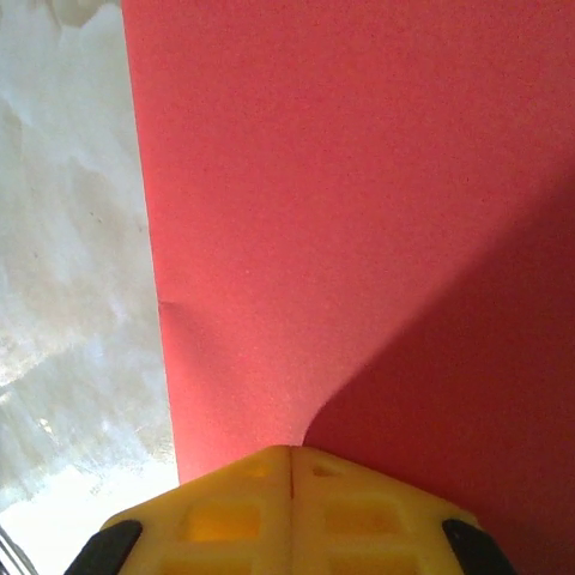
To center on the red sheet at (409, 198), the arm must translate right.
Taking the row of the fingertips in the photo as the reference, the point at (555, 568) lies below it.
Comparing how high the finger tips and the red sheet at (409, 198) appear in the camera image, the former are lower.
